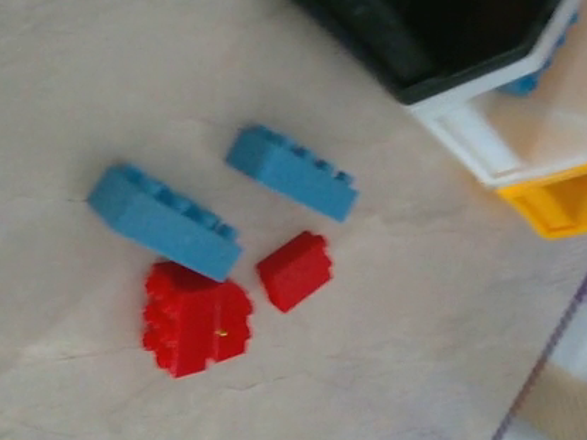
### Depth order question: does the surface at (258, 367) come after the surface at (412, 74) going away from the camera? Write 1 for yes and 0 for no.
1

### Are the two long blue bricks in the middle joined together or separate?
separate

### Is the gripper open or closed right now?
can't tell, jaws aren't clearly visible

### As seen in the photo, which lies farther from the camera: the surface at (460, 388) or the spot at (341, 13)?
the surface at (460, 388)

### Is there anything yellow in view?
yes, at the right edge

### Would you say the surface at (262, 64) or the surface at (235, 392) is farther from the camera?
the surface at (235, 392)

